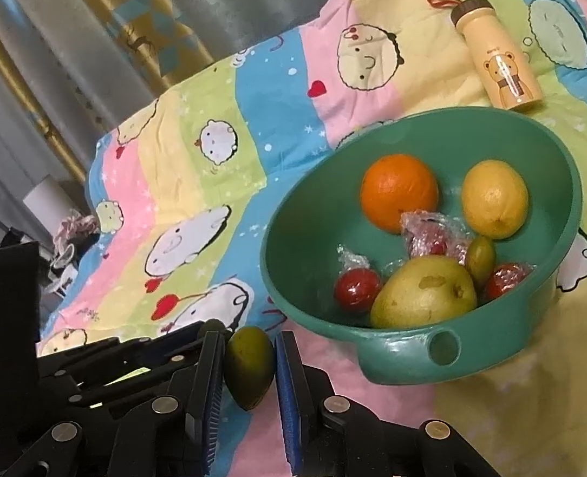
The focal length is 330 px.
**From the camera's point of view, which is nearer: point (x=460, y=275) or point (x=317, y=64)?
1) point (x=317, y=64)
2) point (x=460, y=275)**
2

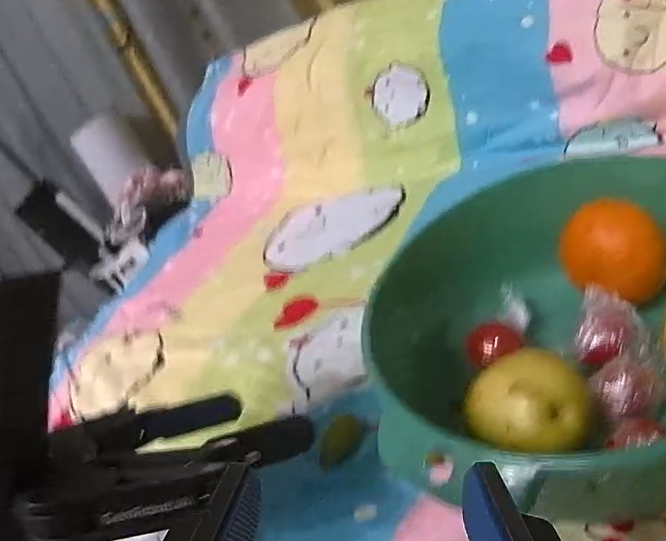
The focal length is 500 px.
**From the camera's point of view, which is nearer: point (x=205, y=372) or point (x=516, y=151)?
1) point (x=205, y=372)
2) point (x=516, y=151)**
1

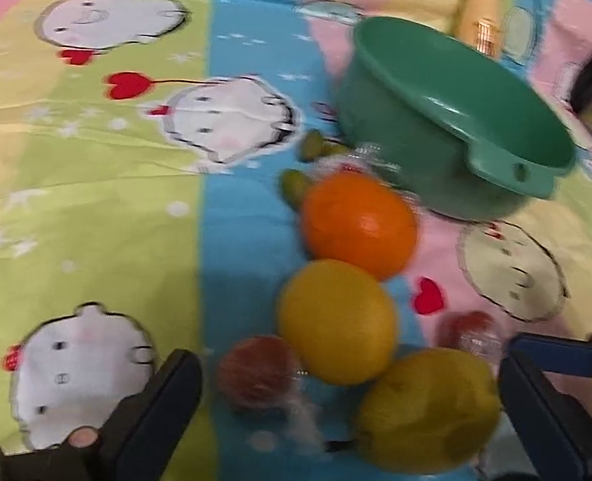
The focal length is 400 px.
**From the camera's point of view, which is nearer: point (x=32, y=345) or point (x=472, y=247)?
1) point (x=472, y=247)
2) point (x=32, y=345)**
2

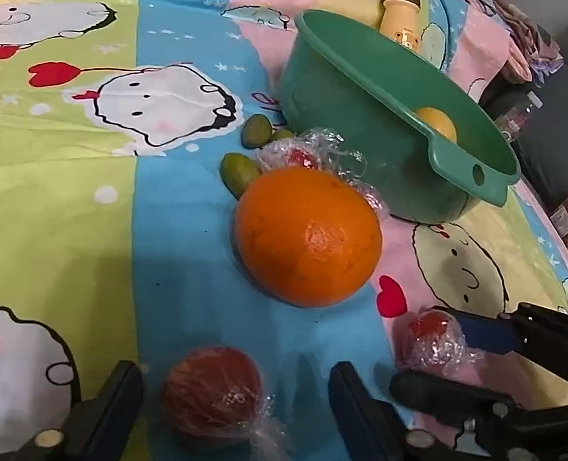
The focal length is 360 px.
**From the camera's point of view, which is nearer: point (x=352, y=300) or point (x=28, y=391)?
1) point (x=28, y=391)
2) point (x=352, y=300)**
1

